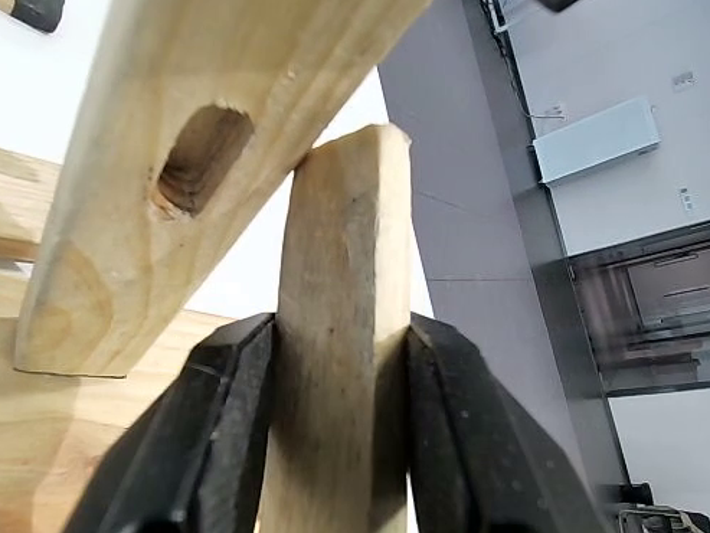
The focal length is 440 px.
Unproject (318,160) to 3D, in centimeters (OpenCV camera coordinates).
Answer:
(-0.8, -2.3, 9.5)

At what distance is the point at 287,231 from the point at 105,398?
0.104 meters

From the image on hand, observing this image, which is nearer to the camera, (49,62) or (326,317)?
(326,317)

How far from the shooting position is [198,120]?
0.080 meters

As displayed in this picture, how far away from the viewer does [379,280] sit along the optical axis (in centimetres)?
8.1

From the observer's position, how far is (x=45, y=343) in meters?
0.120

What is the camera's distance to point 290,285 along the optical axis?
3.71 inches

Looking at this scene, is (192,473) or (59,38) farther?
(59,38)

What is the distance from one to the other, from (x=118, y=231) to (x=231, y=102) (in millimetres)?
36

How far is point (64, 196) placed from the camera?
80mm

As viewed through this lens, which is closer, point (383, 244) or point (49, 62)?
point (383, 244)

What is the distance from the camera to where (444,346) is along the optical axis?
7.7 centimetres

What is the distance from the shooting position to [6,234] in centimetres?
13.8

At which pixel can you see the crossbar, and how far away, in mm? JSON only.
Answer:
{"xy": [342, 241], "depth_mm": 87}

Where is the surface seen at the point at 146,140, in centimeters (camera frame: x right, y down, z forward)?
(-3.4, -2.1, 7.2)

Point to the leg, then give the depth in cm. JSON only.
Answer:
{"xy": [226, 100], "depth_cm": 7.1}

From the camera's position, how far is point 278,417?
0.289 feet

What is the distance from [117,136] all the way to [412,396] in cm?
6.6

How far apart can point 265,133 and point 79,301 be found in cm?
6.7
